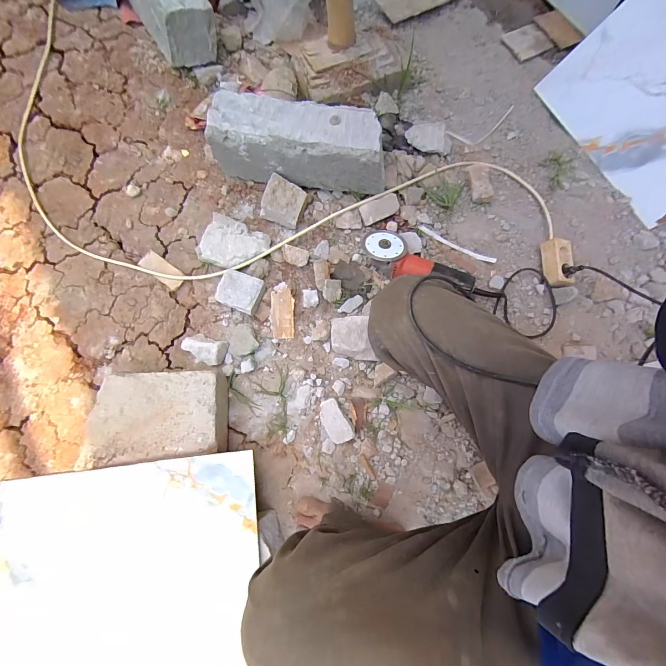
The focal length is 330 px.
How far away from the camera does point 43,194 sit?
2.773 feet

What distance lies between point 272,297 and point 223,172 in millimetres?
381

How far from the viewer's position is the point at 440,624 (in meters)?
0.31

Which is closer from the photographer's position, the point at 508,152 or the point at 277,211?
the point at 277,211

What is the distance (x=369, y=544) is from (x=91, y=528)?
23.15 inches

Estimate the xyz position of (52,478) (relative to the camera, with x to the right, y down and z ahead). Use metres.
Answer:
(-0.547, 0.284, 0.642)

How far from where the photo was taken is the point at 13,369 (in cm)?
77.1

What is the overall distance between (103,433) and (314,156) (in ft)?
2.44

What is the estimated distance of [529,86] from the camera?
98.0 centimetres

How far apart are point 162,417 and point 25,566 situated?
1.174ft

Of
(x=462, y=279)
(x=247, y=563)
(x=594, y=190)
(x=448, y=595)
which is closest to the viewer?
(x=448, y=595)

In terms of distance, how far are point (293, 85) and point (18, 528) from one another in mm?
1164

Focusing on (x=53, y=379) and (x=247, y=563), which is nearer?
(x=247, y=563)

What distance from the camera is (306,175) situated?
32.40 inches

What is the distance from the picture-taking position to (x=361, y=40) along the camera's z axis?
87.7 cm

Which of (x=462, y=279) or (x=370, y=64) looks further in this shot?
(x=370, y=64)

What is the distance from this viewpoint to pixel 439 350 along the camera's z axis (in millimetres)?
464

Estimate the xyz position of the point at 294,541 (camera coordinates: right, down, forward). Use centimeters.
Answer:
(-4.3, 23.4, 36.9)

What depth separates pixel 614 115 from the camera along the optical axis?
86.6 cm

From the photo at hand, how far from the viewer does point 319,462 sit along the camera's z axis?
2.470 ft

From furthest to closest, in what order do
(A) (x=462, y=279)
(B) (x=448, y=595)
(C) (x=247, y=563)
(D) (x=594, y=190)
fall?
(D) (x=594, y=190) > (A) (x=462, y=279) > (C) (x=247, y=563) > (B) (x=448, y=595)

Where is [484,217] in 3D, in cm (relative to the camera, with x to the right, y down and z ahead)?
(40.0, -30.3, 86.7)

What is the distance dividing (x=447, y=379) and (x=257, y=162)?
2.227 feet
